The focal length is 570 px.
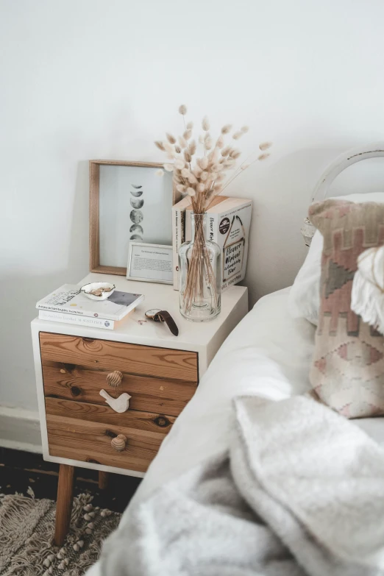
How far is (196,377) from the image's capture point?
4.14ft

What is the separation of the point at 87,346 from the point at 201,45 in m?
0.80

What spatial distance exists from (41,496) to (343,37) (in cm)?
148

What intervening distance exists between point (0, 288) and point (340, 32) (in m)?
1.24

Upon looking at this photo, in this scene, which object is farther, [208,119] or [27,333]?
[27,333]

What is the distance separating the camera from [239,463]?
70 cm

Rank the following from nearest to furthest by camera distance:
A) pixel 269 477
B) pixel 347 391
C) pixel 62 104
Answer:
1. pixel 269 477
2. pixel 347 391
3. pixel 62 104

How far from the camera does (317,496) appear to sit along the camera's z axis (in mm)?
652

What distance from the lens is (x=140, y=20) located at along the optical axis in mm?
1451

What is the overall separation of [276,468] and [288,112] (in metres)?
0.98

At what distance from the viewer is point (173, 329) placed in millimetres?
1266

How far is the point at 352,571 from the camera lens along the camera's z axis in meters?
0.57

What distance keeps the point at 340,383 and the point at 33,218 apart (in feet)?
3.75

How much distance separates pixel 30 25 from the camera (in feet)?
5.06

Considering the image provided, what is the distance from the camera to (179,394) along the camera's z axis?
1292 mm

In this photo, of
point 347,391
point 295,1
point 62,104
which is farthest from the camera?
point 62,104

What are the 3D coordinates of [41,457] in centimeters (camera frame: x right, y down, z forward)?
(-49, 56, 186)

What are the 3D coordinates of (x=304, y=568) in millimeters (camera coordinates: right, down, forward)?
(120, 299, 605)

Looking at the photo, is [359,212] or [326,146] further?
[326,146]

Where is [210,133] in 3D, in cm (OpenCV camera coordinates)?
(5, -40, 148)

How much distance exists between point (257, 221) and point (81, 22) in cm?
71

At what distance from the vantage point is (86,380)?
4.44 ft

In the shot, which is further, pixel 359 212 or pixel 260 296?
pixel 260 296
